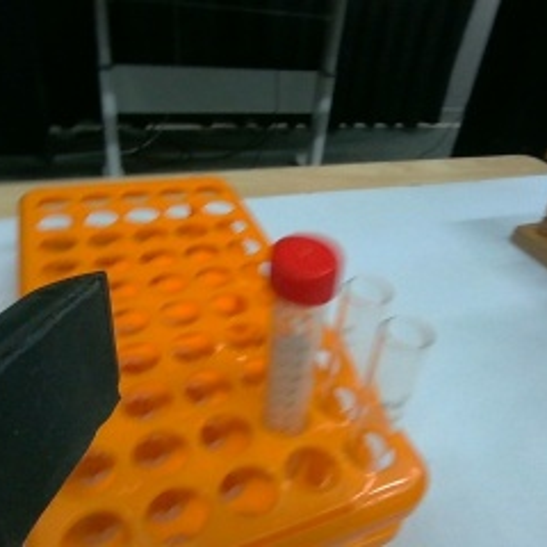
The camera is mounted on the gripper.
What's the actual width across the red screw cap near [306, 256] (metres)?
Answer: Roughly 0.018 metres
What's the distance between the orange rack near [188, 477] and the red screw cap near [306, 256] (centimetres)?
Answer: Roughly 8.1 centimetres
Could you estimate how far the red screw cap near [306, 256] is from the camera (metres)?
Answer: Roughly 0.137 metres
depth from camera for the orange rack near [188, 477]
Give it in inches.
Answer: Roughly 6.2 inches
